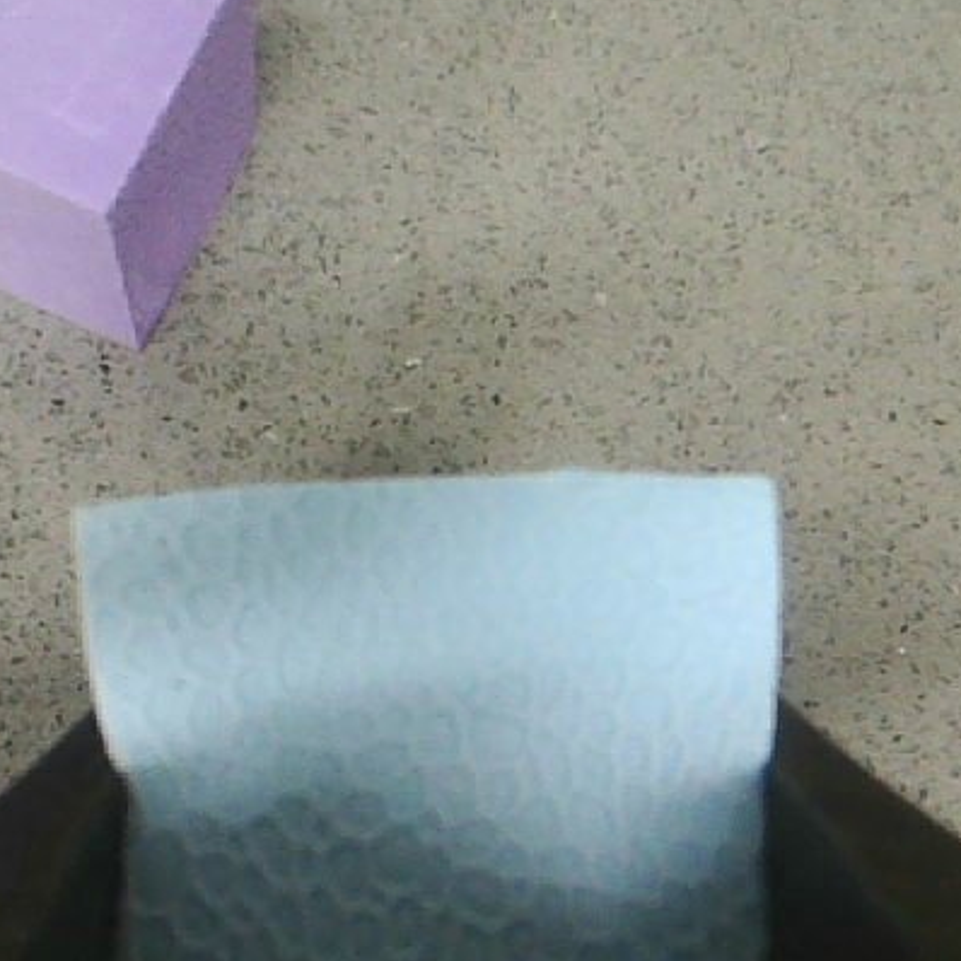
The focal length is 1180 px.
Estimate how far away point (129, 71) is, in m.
0.201
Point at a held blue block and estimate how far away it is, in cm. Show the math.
Position in the image: (426, 662)
Edges: (131, 795), (764, 795)
Apparent size = 764 - 131 = 633 px
True size ≈ 5.2 cm
Depth = focal length * true size / apparent size = 1180 * 5.2 / 633 = 9.7 cm
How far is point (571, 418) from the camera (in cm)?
26.2
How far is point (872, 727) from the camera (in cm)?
25.3
